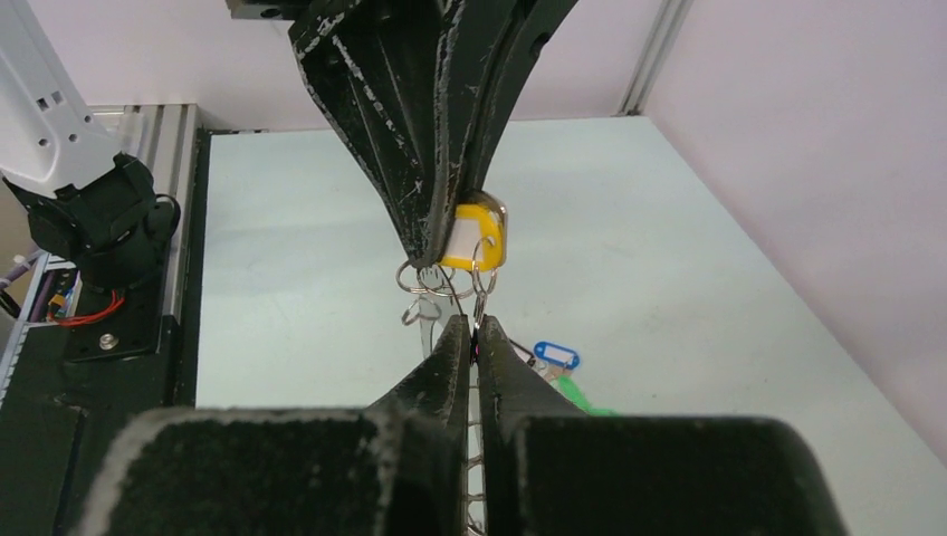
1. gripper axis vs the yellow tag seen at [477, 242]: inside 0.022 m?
yes
